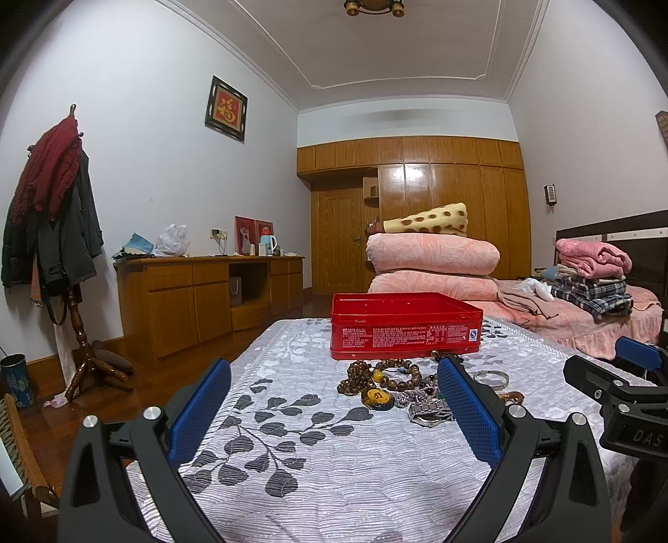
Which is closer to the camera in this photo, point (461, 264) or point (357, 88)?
point (461, 264)

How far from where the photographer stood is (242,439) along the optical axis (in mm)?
175

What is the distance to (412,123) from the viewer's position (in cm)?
326.0

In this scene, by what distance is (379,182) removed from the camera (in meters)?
3.49

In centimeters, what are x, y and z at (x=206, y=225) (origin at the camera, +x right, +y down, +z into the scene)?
(-121.7, -55.8, 218.9)

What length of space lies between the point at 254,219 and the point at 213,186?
77.6 centimetres

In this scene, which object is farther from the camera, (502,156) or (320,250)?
(320,250)

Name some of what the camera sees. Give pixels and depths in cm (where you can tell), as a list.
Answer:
- box (405,326): 36.0 cm
- wooden sideboard (200,300): 161.8 cm
- coat stand (78,326)

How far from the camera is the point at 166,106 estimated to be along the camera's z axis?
1447mm

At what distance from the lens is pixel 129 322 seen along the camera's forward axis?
131.9 centimetres

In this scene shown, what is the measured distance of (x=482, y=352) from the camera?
1.167ft

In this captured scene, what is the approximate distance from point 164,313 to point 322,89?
3.76 m

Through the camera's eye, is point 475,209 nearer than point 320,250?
Yes

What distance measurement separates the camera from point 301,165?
383.7cm

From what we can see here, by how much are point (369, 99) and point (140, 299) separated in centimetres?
418.6

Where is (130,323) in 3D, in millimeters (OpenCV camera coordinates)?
(-1367, 263, 1312)

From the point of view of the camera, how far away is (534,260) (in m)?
2.79

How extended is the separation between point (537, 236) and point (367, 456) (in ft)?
12.50
